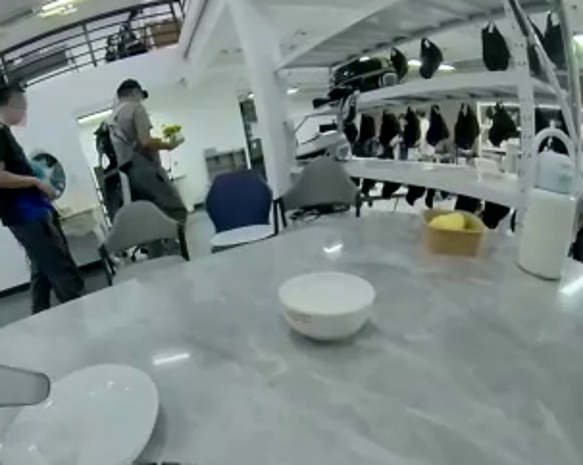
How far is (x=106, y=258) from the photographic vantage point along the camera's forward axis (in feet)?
4.829

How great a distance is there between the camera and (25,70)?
10.940 feet

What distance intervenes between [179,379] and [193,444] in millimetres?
87

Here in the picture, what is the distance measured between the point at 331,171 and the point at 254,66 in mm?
1247

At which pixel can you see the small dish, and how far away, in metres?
(328, 306), 0.302 metres

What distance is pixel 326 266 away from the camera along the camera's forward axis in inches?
20.97

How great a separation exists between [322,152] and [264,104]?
2.078 ft

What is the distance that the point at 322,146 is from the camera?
8.202 feet

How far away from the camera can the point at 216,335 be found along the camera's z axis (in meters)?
0.333

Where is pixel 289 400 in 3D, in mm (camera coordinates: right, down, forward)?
(7, 142, 233)

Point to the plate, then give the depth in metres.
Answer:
(79, 419), 0.178 metres

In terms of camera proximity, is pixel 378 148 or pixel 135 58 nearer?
pixel 378 148

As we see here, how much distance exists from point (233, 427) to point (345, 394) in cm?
10.3

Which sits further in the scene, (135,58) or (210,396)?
(135,58)

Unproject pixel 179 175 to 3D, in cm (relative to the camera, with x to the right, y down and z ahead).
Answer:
(-202.8, -116.4, 544.3)

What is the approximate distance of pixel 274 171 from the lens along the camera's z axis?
8.970ft

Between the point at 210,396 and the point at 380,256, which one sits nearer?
the point at 210,396

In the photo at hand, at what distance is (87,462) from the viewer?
136mm

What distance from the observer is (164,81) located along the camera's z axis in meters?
4.396
